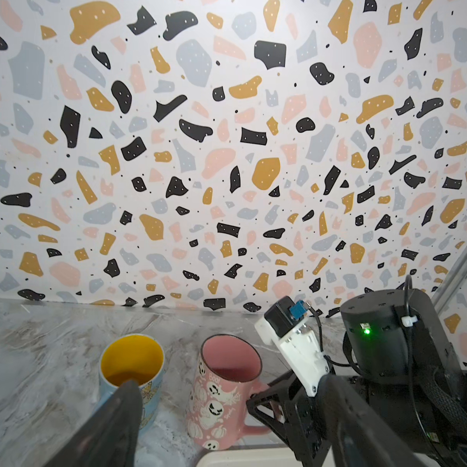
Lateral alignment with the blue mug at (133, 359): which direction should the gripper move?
left

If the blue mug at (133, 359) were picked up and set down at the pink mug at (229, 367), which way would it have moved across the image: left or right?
right

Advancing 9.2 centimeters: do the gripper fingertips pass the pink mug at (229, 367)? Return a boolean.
false

